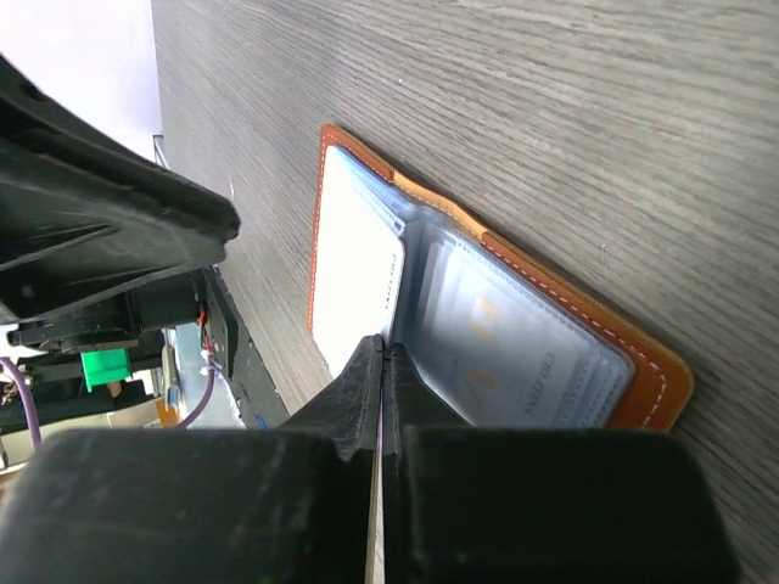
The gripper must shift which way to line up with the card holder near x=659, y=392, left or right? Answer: right
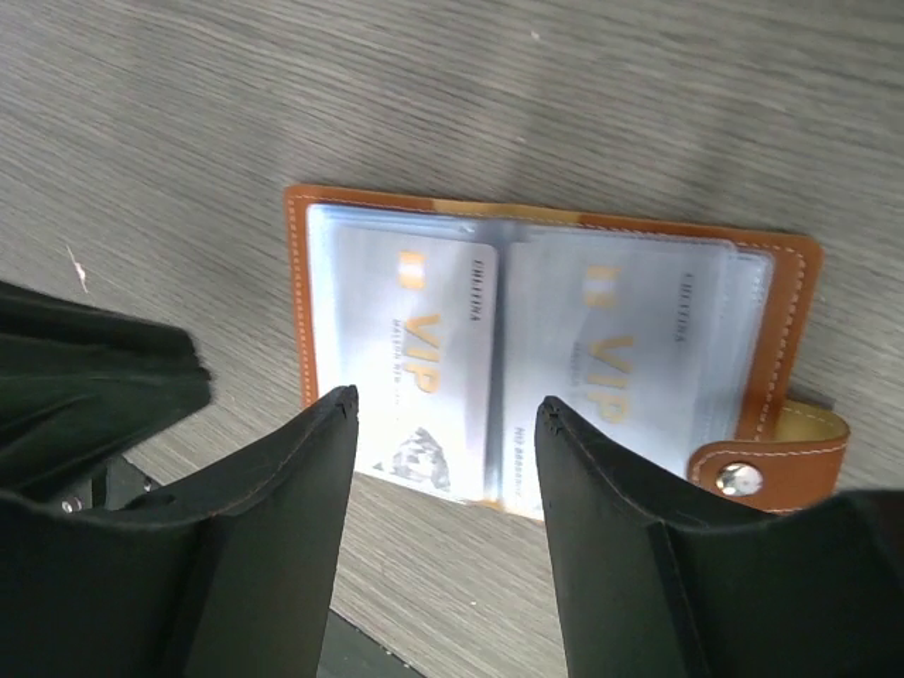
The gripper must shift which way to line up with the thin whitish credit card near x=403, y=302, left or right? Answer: left
